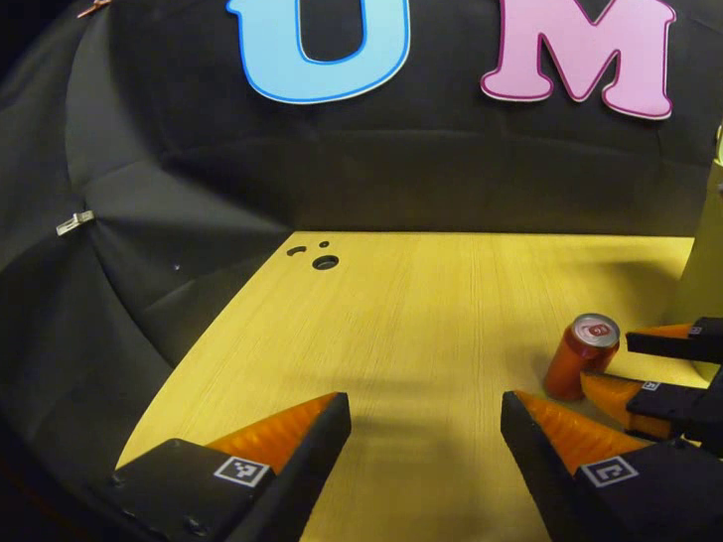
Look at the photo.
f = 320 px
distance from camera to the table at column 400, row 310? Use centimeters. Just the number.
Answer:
47.0
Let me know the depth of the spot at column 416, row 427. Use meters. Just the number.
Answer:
0.304
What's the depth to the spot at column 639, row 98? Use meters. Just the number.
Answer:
0.295
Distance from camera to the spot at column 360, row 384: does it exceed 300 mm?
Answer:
yes
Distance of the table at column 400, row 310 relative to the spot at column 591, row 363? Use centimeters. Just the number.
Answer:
28.5
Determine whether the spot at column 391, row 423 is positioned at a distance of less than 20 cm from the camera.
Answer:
no
